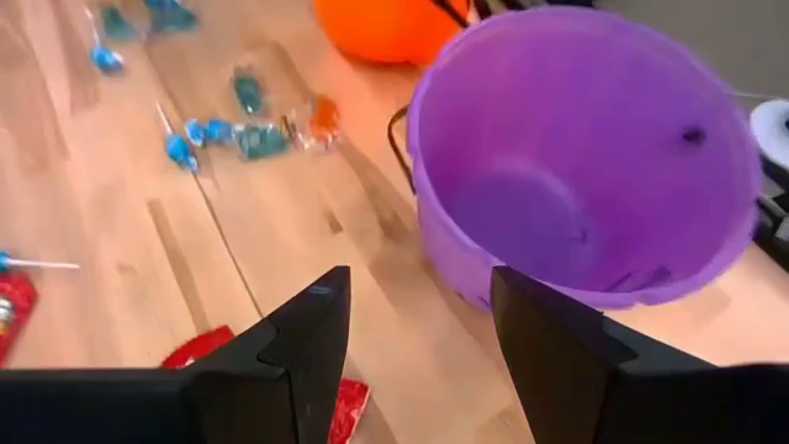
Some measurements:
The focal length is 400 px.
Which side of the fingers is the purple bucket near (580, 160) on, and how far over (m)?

0.132 metres to the right

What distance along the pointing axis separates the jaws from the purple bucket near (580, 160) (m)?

Approximately 0.206 metres

